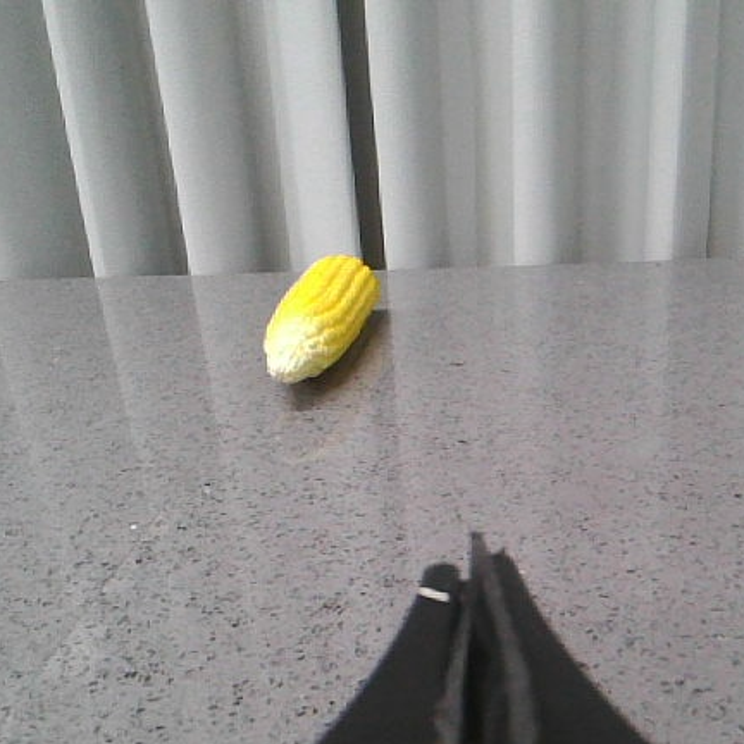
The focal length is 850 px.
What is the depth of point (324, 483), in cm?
37.0
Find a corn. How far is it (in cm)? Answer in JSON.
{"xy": [319, 317], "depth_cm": 47.4}
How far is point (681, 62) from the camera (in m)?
0.659
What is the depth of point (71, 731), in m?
0.238
